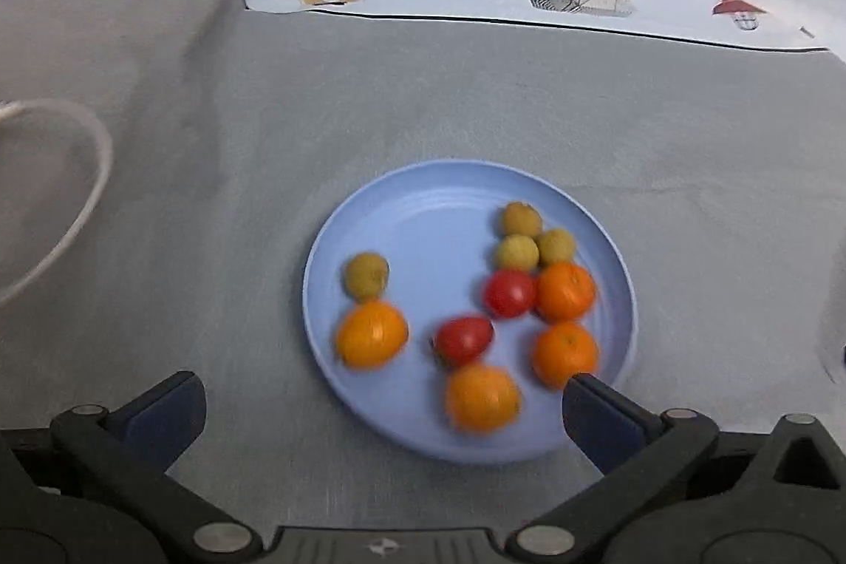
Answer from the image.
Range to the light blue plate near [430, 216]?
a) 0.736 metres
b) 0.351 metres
b
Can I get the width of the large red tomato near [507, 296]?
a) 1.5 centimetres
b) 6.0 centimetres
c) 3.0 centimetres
c
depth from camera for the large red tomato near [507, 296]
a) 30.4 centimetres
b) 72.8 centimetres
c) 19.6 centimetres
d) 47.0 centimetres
a
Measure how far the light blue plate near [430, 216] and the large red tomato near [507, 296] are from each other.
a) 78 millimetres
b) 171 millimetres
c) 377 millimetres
a
